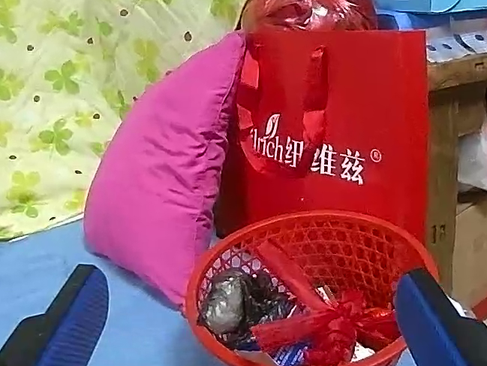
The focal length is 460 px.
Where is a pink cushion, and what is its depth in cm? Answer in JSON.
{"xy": [154, 189], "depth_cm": 62.8}
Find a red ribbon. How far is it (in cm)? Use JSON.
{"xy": [334, 328], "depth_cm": 38.0}
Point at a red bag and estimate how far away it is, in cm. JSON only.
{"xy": [329, 128], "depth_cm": 53.3}
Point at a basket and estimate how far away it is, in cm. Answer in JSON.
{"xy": [342, 250], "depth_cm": 52.1}
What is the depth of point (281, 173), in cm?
60.6
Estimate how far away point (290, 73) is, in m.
0.567
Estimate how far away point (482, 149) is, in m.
0.874
